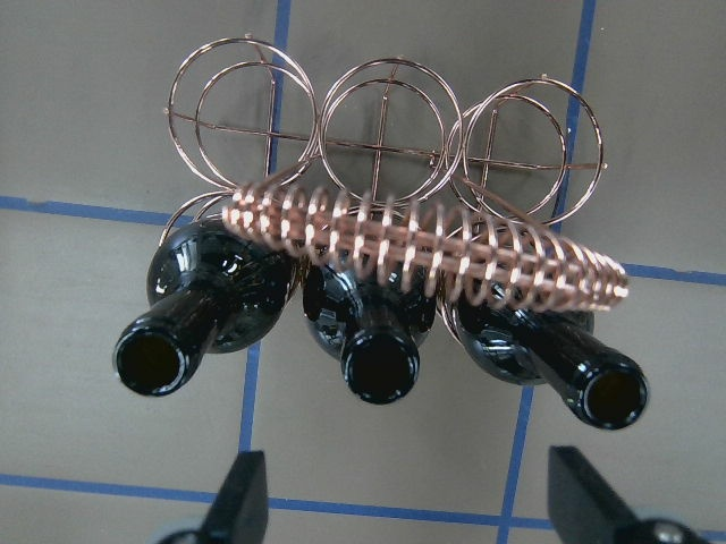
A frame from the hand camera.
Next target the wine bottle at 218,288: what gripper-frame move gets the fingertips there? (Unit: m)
Left 0.080 m; up 0.040 m; forward 0.089 m

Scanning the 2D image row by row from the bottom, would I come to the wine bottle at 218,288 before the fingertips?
No

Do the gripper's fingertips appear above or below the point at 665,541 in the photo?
Above

